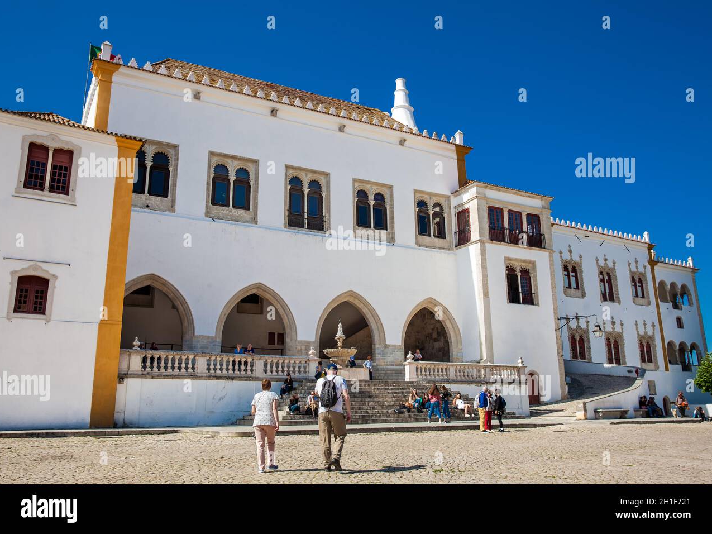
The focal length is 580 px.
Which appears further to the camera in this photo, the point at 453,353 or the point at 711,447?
the point at 453,353

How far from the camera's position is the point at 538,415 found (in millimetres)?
19643

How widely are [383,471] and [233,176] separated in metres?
15.2

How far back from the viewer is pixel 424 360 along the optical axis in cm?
2513

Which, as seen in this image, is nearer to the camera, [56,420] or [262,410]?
[262,410]

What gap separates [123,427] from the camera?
13701 mm

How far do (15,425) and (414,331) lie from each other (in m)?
16.3

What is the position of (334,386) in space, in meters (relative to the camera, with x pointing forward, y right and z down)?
(7.05, -0.26, 1.45)

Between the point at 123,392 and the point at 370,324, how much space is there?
9934mm

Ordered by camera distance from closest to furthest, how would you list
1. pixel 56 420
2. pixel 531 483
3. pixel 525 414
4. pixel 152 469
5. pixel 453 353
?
pixel 531 483 < pixel 152 469 < pixel 56 420 < pixel 525 414 < pixel 453 353

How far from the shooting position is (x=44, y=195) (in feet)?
45.3

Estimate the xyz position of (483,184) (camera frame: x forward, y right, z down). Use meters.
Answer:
(23.58, 5.15, -3.33)

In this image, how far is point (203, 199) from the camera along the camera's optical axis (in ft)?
63.1

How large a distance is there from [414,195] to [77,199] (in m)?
13.3

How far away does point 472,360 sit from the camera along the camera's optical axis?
22.5m

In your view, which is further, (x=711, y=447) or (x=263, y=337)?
(x=263, y=337)

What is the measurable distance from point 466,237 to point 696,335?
64.9 ft

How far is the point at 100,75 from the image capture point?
18.3 metres

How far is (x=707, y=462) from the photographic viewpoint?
8002 millimetres

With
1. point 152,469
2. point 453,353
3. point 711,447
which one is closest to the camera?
point 152,469

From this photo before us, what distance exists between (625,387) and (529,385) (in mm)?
3915

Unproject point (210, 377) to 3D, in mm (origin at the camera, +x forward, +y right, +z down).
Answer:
(15264, -3799, 2886)

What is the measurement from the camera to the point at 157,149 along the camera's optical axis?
62.4ft
